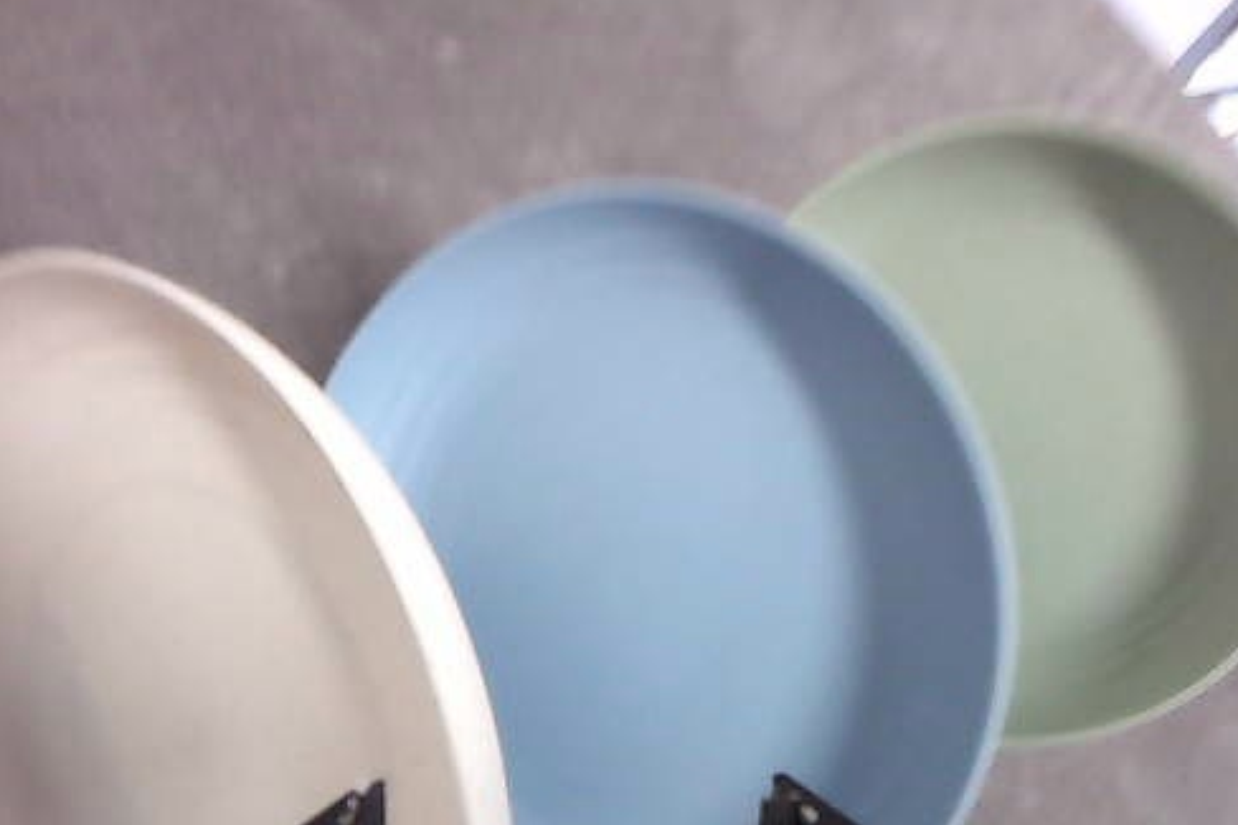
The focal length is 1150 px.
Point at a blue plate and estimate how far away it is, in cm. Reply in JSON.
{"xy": [696, 481], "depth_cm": 28.6}
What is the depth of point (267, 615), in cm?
21.7
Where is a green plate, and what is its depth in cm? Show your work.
Pixel: (1135, 349)
Edges: (994, 122), (1221, 671)
Apparent span = sqrt((1221 - 994)^2 + (671 - 122)^2) = 594 px
True span: about 17.4 cm
Distance = focal length * true span / apparent span = 1150 * 17.4 / 594 = 33.7 cm
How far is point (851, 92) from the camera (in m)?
0.62
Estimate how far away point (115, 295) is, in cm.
19.9
